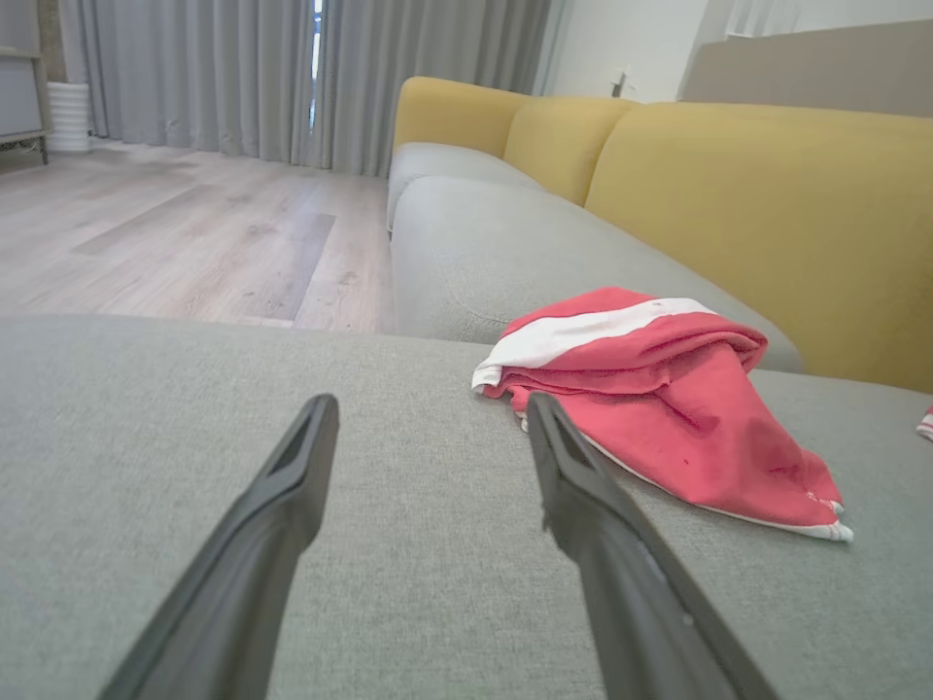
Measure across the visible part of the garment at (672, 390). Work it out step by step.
True size ≈ 21.2 cm
Edge pixels: (526, 316), (827, 470)
Size in pixels = √((827 − 526)² + (470 − 316)²) = 338 px
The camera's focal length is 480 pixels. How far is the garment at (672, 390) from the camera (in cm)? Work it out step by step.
Distance = focal length × true size ÷ size in pixels = 480 × 21.2 ÷ 338 = 30.1 cm
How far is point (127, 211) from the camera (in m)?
1.825
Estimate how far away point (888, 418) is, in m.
0.421
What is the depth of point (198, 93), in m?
3.068
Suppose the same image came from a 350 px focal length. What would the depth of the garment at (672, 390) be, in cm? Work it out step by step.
Distance = focal length × true size ÷ size in pixels = 350 × 21.2 ÷ 338 = 22.0 cm
